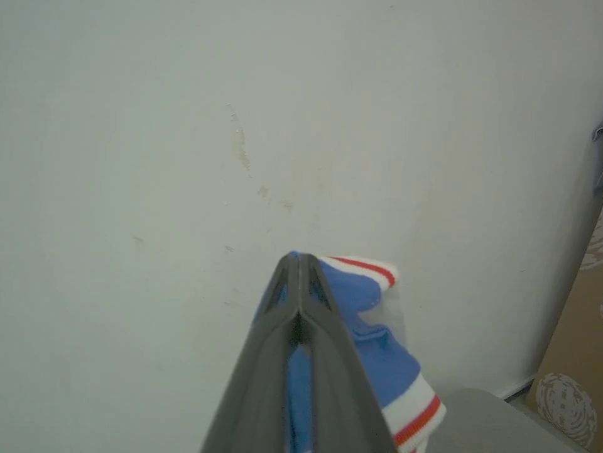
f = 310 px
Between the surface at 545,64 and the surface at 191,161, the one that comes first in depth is the surface at 191,161.
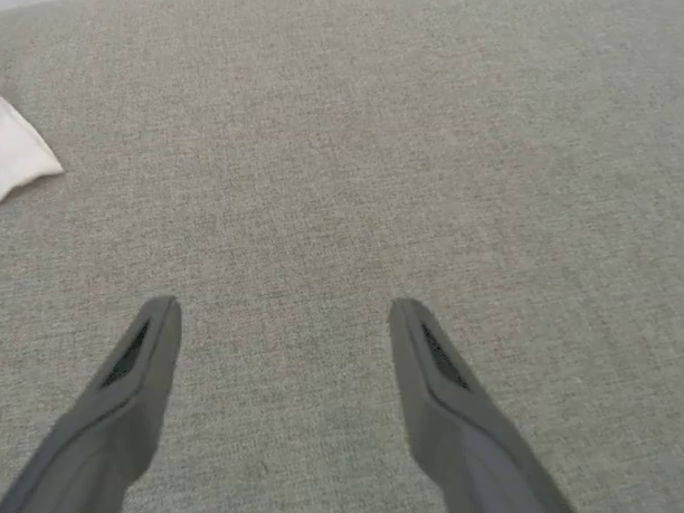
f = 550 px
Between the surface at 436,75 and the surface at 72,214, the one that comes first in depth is the surface at 72,214.
